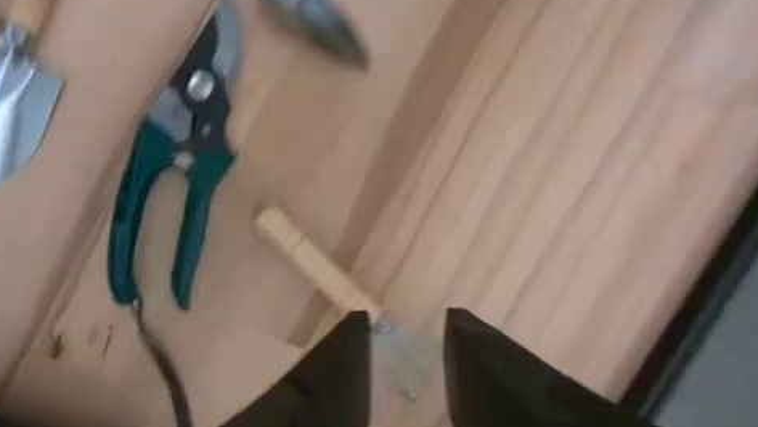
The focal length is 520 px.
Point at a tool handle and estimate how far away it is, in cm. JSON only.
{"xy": [151, 156], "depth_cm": 26.2}
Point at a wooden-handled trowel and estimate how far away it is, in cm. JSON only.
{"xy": [2, 92], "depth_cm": 24.6}
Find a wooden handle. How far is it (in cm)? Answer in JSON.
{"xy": [330, 280], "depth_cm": 30.6}
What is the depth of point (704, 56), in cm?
35.5
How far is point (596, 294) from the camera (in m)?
0.378
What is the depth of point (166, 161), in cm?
26.6
